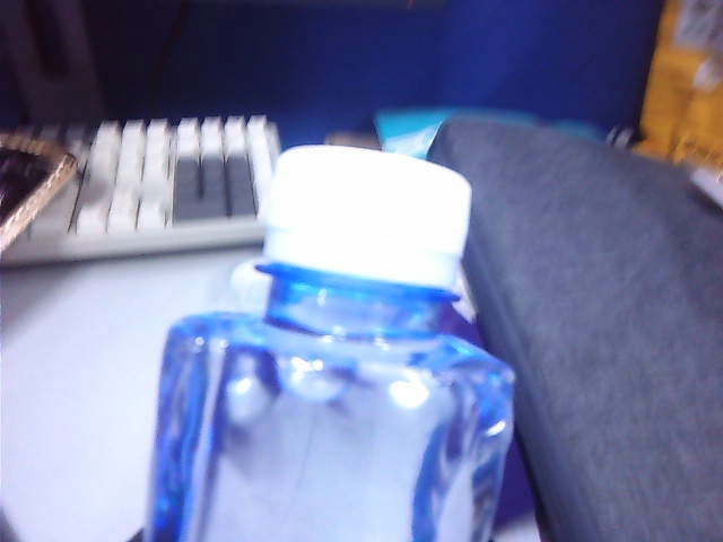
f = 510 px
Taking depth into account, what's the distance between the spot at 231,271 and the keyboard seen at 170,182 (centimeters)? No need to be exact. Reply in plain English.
It's about 9 centimetres.
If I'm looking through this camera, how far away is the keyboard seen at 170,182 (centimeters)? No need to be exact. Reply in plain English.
Close to 41 centimetres.
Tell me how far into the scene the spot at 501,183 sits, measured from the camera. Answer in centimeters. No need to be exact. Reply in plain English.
Looks like 30 centimetres.
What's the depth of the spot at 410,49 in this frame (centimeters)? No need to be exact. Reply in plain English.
The depth is 50 centimetres.
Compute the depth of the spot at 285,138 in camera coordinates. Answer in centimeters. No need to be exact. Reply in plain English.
Looks like 54 centimetres.
